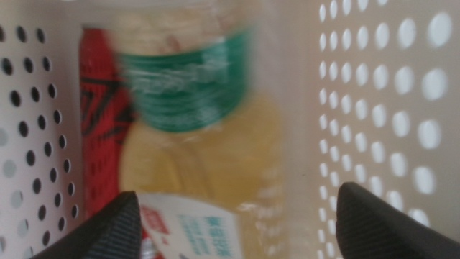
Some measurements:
tool tip to the tea bottle at (208, 137) along axis (mm): 74
the tea bottle at (208, 137) alignment move from the gripper's centerline (mm): left by 16; up by 0
